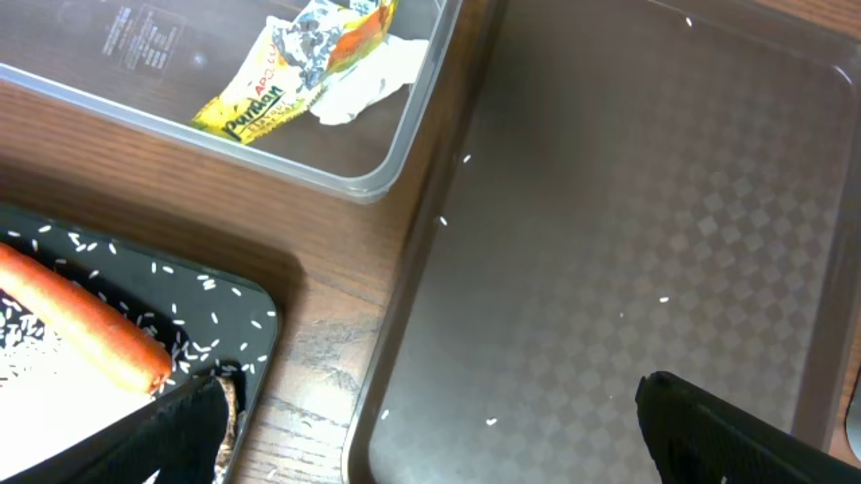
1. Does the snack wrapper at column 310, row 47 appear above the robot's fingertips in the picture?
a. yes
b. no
a.
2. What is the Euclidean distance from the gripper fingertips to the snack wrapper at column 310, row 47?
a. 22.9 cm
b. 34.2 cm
a.
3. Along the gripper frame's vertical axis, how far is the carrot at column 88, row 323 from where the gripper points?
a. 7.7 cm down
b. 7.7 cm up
a.
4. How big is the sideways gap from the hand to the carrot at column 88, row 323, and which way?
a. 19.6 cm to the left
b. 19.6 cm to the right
a.
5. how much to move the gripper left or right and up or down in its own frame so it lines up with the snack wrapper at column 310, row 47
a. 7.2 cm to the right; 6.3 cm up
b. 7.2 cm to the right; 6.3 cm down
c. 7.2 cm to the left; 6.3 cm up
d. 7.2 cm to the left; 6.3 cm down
c.
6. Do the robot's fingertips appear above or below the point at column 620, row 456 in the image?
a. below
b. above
b.
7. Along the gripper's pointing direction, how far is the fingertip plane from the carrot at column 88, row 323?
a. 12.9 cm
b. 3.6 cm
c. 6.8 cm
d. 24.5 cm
a.
